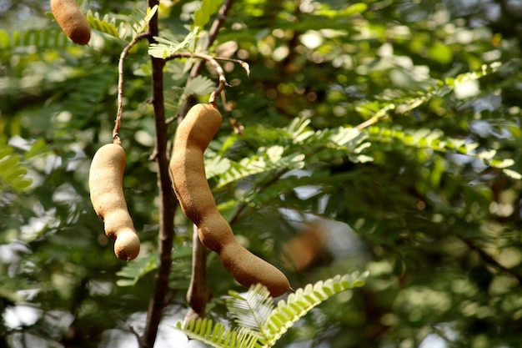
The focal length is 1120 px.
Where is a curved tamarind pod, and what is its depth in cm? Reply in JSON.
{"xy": [206, 203], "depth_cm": 61.7}
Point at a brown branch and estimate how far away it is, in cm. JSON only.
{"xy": [121, 82], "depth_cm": 65.4}
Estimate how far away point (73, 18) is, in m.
0.653
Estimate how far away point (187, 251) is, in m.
0.876
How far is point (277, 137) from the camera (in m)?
0.847
